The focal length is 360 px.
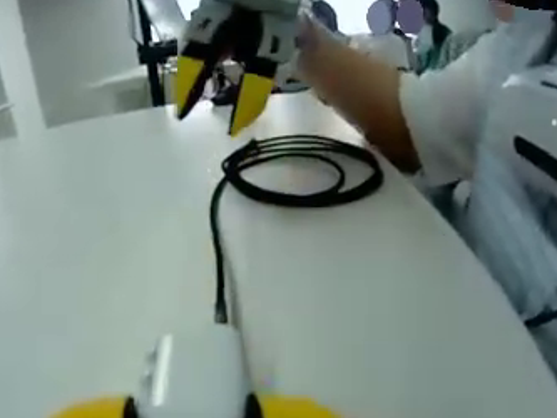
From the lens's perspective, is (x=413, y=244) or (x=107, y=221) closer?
(x=413, y=244)

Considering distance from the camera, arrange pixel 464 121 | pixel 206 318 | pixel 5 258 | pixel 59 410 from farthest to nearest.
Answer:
pixel 464 121, pixel 5 258, pixel 206 318, pixel 59 410

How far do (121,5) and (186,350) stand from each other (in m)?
5.135

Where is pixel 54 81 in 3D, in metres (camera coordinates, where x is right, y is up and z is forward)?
(-3.108, 1.957, 4.127)

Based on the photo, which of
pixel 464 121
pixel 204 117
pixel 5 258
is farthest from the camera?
pixel 204 117

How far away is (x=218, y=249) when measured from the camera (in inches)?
8.96

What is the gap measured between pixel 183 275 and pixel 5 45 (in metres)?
4.699

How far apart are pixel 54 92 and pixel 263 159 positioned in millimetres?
5229

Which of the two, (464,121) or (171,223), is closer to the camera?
(171,223)

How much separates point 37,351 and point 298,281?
0.153 metres

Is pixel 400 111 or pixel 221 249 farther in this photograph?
pixel 400 111

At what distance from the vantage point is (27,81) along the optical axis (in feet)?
11.610

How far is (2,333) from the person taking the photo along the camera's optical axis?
0.499ft

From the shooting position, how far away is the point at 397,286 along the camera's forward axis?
19.6 centimetres

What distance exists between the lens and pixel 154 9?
80.6cm

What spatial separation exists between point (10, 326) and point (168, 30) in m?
0.919

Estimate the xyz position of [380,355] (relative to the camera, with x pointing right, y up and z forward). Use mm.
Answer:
(52, -66, 153)

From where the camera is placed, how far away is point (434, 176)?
15.31 inches

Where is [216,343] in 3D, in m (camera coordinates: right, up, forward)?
(-0.020, -0.048, 0.117)

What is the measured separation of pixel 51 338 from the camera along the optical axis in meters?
0.155

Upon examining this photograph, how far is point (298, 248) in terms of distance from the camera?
234 millimetres

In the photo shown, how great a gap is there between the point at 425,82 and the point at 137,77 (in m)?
2.028

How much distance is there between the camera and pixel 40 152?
1.736 feet
